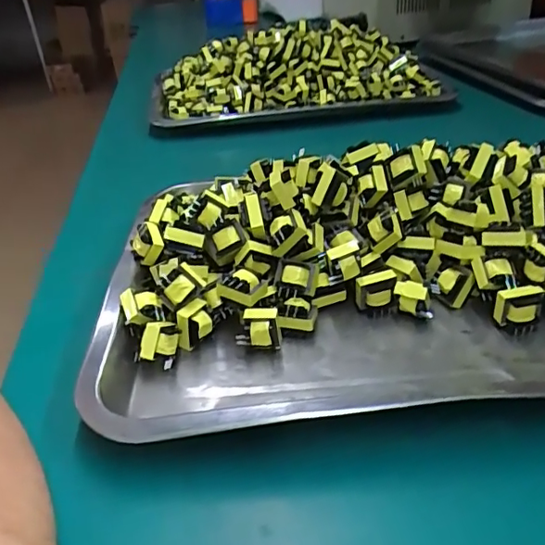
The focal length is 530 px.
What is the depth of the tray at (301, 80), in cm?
70.7
